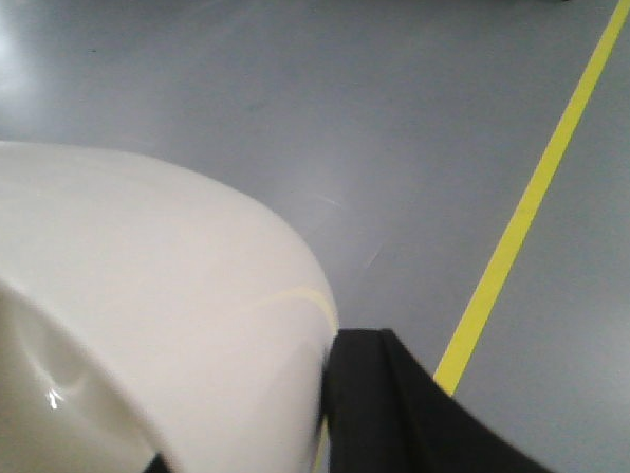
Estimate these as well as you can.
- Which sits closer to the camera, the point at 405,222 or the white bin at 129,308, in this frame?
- the white bin at 129,308
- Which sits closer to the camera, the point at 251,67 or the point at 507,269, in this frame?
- the point at 507,269
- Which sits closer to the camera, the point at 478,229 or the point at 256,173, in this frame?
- the point at 478,229
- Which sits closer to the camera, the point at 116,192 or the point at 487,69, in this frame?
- the point at 116,192
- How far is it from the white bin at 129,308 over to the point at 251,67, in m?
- around 2.11 metres
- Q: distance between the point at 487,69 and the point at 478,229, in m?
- around 0.72 metres
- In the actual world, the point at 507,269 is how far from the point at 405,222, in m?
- around 0.30 metres
